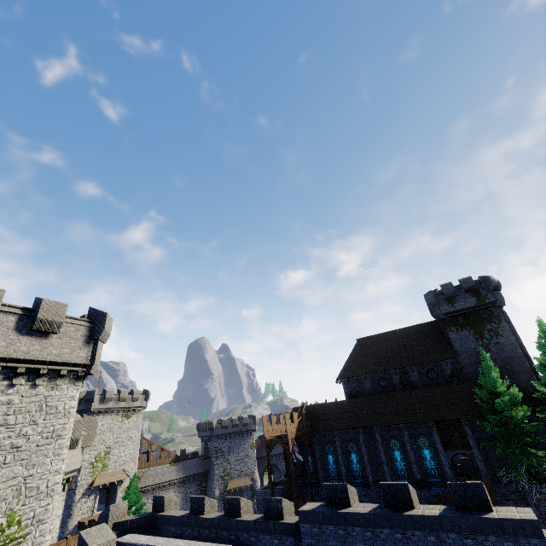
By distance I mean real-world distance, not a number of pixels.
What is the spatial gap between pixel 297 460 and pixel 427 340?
23.1 metres

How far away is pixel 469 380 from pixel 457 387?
2.31m

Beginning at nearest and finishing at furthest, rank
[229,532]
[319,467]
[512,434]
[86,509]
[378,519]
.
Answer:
[378,519]
[229,532]
[512,434]
[319,467]
[86,509]

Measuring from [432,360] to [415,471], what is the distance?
39.9 ft

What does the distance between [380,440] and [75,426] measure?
29973 millimetres

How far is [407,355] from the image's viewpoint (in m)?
36.0

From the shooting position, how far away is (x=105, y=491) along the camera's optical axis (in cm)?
4734

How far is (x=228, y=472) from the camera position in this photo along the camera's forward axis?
188ft

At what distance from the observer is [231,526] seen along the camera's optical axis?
1612 centimetres

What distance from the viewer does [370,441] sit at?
32000 millimetres

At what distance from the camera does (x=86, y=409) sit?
44.2 metres

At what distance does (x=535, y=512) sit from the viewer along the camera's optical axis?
21859 millimetres

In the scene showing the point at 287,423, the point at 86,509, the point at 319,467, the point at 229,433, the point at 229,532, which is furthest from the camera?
the point at 229,433

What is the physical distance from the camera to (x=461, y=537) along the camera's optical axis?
10.9m

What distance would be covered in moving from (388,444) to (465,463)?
13.6m

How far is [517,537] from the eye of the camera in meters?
10.1

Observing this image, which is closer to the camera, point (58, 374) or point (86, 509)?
point (58, 374)

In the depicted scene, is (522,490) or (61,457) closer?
(61,457)

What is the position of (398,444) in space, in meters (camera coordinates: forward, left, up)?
(30.53, -14.07, -19.23)

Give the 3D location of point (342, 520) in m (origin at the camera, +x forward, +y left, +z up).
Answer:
(13.11, -3.34, -11.90)

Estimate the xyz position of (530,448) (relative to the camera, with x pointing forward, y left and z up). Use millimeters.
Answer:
(25156, -23702, -16155)

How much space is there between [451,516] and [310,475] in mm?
24228

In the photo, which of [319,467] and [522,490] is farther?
[319,467]
